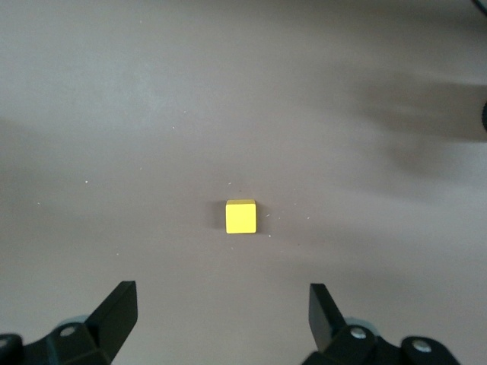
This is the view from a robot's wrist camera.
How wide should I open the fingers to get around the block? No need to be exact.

49 millimetres

